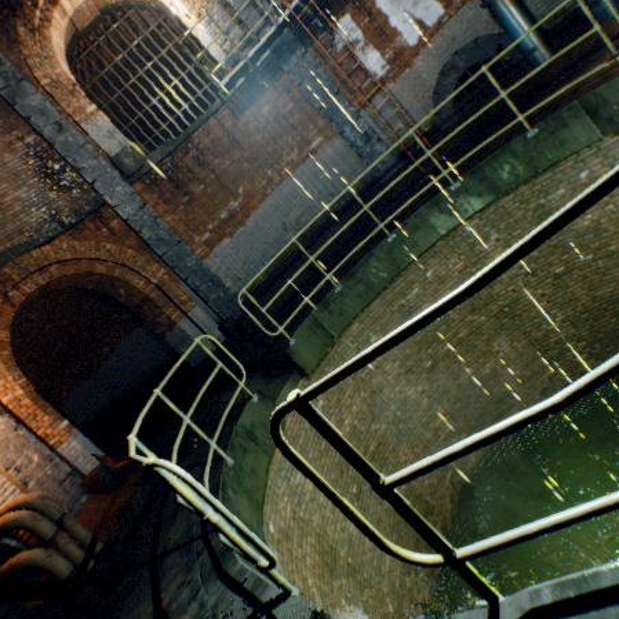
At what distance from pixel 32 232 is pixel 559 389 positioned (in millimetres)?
11805

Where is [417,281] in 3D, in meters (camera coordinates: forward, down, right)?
(9.11, -0.58, 2.16)

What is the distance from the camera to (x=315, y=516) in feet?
22.6

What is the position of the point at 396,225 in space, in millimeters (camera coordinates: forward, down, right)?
(8742, -1665, 1673)

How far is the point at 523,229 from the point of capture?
8488mm

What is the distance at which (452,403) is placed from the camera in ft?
31.5

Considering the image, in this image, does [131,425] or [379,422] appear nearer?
[379,422]

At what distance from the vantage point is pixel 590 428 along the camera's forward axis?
10095mm

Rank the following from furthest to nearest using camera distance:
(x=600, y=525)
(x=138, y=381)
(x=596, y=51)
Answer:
(x=138, y=381), (x=600, y=525), (x=596, y=51)

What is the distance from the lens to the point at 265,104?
11075mm

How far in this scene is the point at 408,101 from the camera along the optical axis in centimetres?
1074

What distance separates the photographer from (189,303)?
1056 cm

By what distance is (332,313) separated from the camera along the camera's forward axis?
8456mm

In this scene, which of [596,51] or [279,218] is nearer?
[596,51]

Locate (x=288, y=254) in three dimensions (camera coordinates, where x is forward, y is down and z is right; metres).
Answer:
(11.78, -1.49, -0.59)

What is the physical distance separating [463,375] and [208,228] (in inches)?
276

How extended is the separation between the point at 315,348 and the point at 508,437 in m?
5.11

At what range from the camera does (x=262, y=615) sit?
286 centimetres

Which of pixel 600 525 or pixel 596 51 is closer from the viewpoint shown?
pixel 596 51

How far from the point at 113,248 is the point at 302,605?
355 inches

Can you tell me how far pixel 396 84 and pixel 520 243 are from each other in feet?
35.2

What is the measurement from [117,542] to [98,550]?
0.29m

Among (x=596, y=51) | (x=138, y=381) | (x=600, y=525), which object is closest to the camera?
(x=596, y=51)
